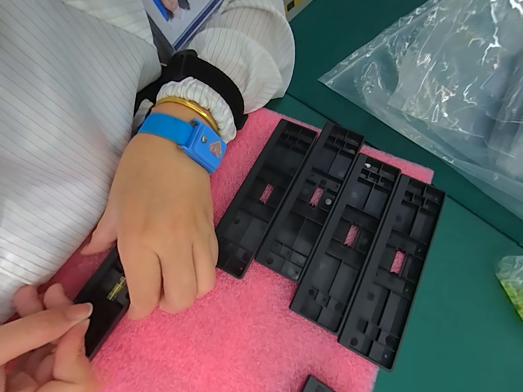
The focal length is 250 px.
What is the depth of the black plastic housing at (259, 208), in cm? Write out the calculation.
Edge pixels: (296, 123), (220, 269)
Physical span ≈ 15.6 cm
Apparent span = √((296 − 220)² + (269 − 123)²) = 165 px
Depth = focal length × physical span / apparent span = 250 × 15.6 / 165 = 23.6 cm
